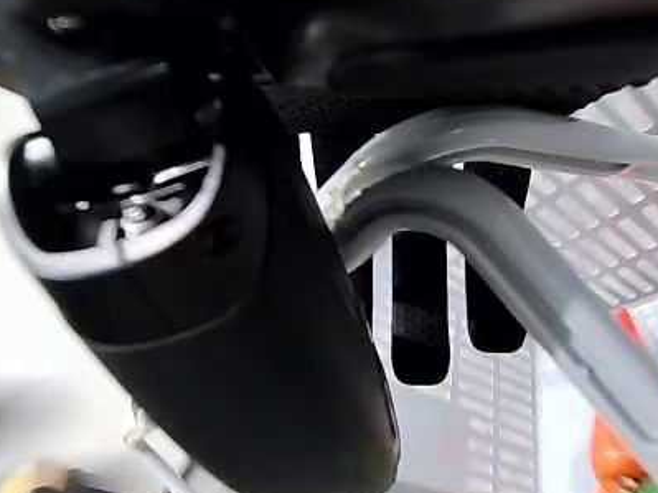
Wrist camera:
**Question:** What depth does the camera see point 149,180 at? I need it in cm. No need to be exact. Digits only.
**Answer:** 6

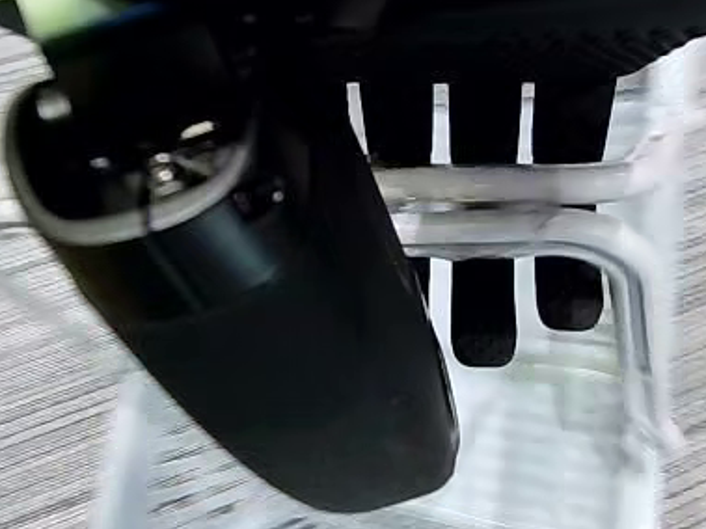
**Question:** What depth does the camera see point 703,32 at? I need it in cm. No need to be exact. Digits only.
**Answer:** 6

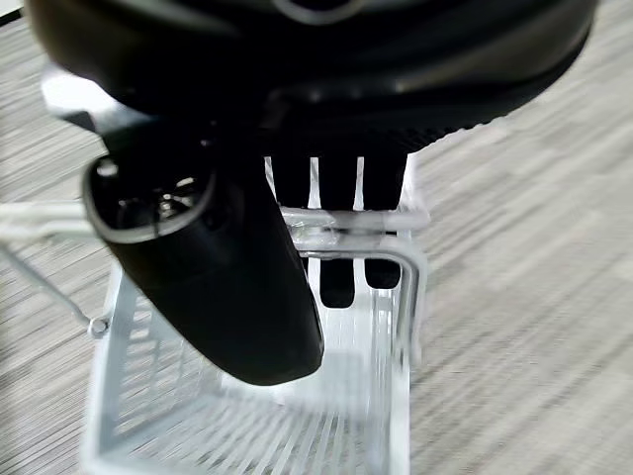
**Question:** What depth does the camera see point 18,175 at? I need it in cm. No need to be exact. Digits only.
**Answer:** 102

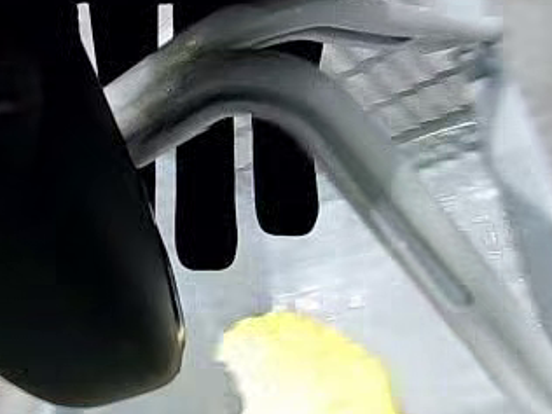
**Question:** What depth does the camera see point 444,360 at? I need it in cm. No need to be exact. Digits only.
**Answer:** 33

